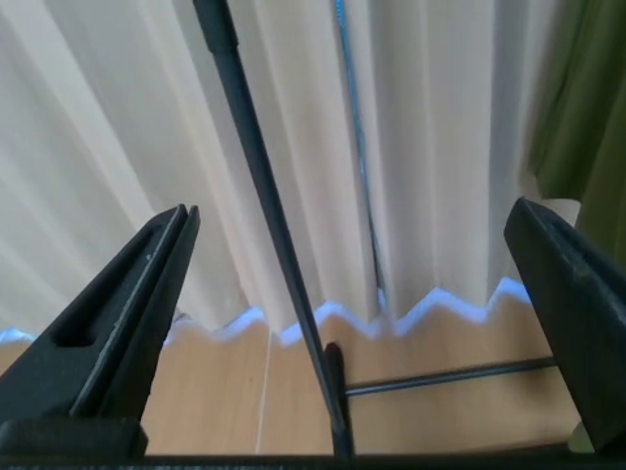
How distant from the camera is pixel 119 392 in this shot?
9.7 cm

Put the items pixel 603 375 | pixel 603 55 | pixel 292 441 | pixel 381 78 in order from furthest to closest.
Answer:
pixel 292 441, pixel 381 78, pixel 603 55, pixel 603 375

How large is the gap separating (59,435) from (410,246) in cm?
83.3

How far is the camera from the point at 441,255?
915 mm

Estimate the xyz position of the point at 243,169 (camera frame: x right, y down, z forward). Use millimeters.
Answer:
(-122, -116, 743)

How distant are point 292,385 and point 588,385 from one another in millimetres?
893

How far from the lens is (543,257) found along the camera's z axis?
135mm

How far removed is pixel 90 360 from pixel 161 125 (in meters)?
0.71

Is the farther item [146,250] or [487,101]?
[487,101]

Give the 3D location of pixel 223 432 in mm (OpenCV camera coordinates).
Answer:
(-190, 421, 900)

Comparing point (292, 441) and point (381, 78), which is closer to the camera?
point (381, 78)

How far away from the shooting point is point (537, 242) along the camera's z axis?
13.9 cm

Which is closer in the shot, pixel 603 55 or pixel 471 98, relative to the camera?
pixel 603 55

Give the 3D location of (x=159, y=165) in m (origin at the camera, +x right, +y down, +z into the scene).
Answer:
(-0.277, -0.127, 0.770)

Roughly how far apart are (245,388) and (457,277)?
539 millimetres

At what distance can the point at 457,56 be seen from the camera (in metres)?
0.62

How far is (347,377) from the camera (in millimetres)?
936

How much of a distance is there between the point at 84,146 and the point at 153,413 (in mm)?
607

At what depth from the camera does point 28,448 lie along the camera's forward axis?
0.256ft

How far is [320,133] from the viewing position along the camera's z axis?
71.7 cm

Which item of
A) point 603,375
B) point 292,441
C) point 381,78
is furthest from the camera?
point 292,441

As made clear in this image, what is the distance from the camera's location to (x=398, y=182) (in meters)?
0.76

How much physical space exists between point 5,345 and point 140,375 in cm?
141.0
